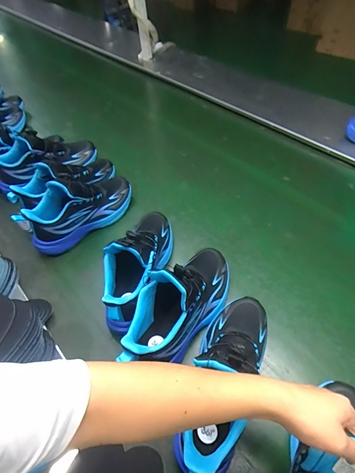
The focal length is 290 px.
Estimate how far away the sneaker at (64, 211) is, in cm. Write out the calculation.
Edge pixels: (32, 242), (129, 183)
Actual size across the view ≈ 25.2 cm
Size in the image = √((129 - 32)² + (242 - 183)²) = 114 px
Depth = focal length × actual size / size in the image = 290 × 25.2 / 114 = 64.1 cm
